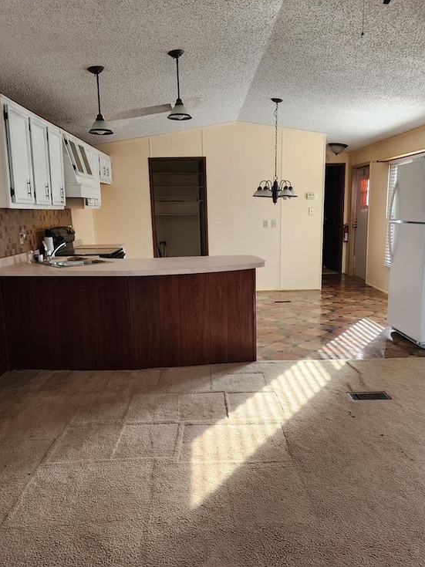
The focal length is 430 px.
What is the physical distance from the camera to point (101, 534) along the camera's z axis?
5.93 feet

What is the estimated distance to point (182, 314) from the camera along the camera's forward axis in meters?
3.62

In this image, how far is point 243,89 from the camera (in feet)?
15.5

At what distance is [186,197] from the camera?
7.34m

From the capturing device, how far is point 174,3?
254 centimetres

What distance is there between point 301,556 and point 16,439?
1793 mm

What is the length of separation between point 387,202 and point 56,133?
4.97 metres

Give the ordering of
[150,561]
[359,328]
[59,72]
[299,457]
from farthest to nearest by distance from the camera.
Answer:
[359,328], [59,72], [299,457], [150,561]

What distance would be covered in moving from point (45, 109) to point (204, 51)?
69.3 inches

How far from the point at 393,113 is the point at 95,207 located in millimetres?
3832

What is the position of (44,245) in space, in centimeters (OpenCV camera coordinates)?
(-166, -37, 425)

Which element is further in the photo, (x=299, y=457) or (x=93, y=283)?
(x=93, y=283)

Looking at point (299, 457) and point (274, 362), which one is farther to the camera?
point (274, 362)

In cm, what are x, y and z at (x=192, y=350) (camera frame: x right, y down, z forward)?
(-17, 58, 370)

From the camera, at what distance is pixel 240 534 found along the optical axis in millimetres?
1777

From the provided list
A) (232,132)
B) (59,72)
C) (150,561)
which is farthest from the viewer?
(232,132)

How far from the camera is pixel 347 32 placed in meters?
3.11

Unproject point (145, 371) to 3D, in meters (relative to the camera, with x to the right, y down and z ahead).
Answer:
(-0.57, 0.75, 3.62)

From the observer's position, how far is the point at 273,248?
6.75 m

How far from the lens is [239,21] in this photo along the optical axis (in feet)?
9.77

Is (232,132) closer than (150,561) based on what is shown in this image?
No

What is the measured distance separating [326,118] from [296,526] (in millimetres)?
5138

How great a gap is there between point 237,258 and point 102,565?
269cm
